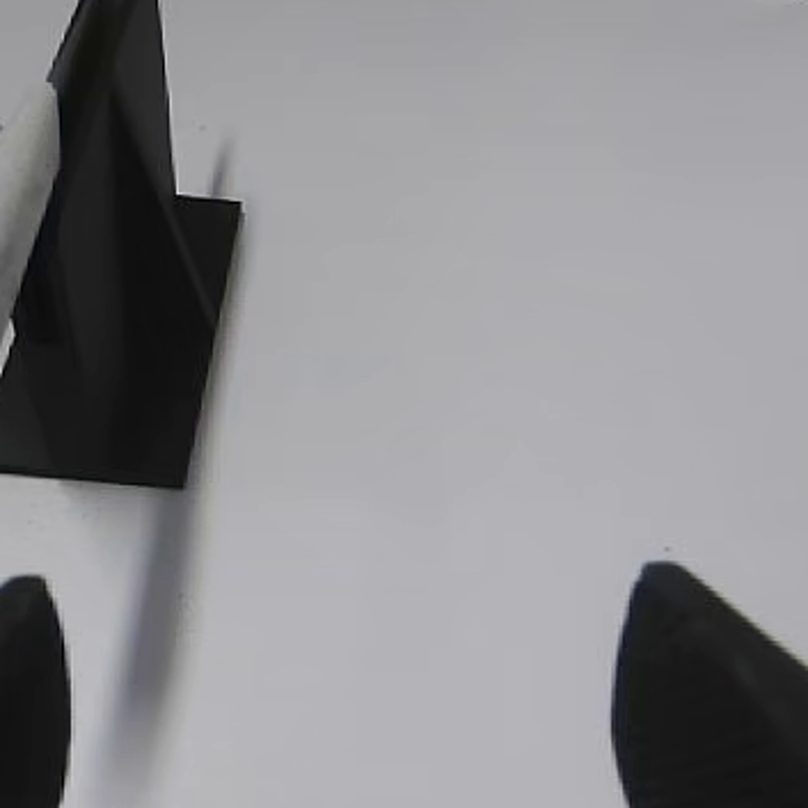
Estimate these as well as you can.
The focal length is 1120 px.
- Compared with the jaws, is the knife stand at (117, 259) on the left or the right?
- Hmm, left.
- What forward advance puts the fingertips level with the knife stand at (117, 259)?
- Close to 0.287 metres.
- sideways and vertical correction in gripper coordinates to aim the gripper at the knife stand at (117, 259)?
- It's 0.077 metres left and 0.038 metres down in the gripper's frame.
